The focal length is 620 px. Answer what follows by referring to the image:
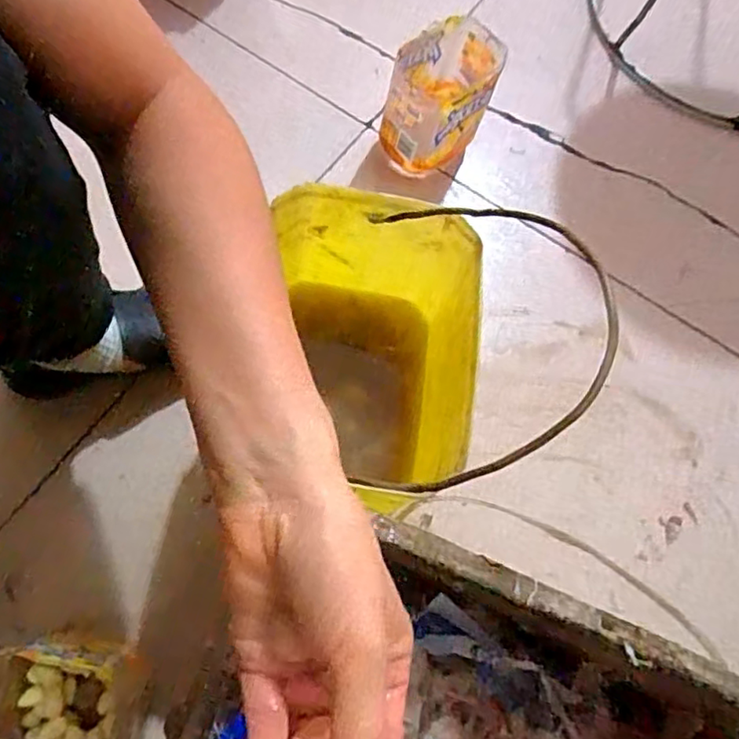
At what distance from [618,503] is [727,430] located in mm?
139

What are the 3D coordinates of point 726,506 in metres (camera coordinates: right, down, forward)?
(0.320, 0.121, 0.612)

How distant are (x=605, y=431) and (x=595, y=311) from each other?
0.12 metres

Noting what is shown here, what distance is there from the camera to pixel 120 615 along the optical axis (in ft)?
1.63

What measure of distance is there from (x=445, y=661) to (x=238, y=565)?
0.772 feet

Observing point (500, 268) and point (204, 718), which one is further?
point (500, 268)

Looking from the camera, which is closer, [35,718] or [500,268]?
[35,718]

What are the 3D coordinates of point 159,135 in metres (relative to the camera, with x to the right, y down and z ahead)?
(-0.095, -0.106, 0.262)

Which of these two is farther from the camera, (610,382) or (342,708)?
(610,382)

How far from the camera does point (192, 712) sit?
18.53 inches

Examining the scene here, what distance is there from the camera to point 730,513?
2.002ft

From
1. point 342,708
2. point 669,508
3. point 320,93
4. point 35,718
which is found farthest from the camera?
point 320,93

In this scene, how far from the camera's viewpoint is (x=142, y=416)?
1.801 feet

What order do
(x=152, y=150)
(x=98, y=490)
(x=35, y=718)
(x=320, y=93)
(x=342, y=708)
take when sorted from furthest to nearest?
(x=320, y=93) → (x=98, y=490) → (x=35, y=718) → (x=152, y=150) → (x=342, y=708)

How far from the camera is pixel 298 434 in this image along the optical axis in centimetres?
24.1

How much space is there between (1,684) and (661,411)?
0.60m

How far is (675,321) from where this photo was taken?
65.5 cm

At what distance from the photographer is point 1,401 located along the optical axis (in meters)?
0.54

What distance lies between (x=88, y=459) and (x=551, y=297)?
47.1 cm

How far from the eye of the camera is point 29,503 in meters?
0.52

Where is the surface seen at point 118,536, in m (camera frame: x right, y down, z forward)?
(-0.216, 0.140, 0.519)

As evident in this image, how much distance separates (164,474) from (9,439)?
148 millimetres

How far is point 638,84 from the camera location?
0.76 meters
